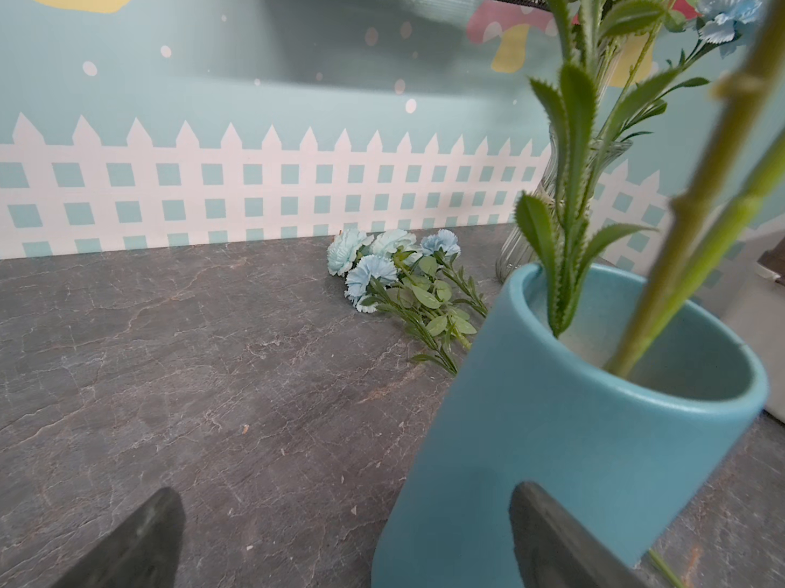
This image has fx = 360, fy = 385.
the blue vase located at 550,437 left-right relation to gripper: Right
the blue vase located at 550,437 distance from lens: 4.0 inches
